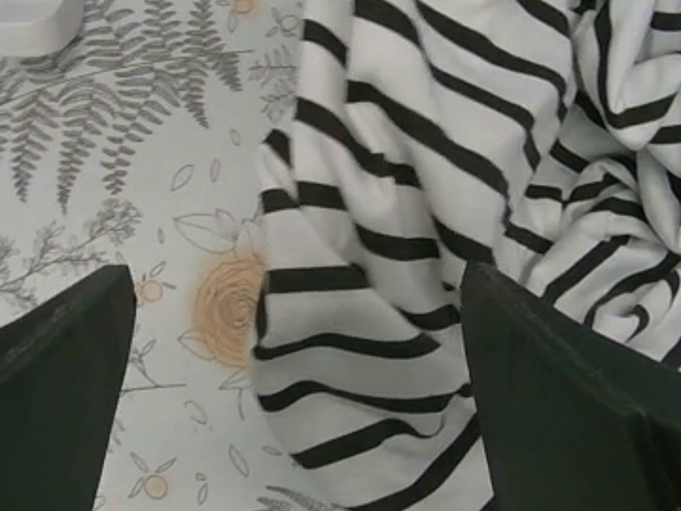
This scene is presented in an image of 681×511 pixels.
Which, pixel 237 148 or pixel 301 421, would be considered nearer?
pixel 301 421

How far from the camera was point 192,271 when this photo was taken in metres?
0.289

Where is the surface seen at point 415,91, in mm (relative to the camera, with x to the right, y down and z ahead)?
(16, -35, 158)

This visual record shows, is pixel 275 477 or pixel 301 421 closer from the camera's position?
pixel 301 421

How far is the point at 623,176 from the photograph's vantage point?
25.1cm

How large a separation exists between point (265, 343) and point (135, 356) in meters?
0.142

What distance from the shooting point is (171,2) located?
0.931 ft

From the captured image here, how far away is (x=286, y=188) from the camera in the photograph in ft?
0.557

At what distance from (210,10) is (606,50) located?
0.495 feet

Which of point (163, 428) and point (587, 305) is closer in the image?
point (587, 305)

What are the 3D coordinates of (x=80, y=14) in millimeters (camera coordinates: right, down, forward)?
(-103, -95, 282)

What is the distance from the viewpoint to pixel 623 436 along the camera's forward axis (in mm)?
79

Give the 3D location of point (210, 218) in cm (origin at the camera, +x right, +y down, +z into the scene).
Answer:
(-5.0, -1.5, 28.7)

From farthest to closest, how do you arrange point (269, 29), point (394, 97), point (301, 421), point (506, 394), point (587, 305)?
point (269, 29) → point (587, 305) → point (301, 421) → point (394, 97) → point (506, 394)

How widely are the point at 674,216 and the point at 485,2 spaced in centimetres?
9.7

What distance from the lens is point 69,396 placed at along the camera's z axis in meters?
0.111

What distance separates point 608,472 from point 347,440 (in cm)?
11.3

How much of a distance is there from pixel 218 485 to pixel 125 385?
0.053 meters

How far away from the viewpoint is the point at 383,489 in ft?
0.633

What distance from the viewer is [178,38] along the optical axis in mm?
284

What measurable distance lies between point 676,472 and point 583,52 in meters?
0.171

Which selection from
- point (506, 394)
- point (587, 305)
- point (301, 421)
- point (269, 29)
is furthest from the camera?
point (269, 29)

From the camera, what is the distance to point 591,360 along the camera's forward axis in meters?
0.097
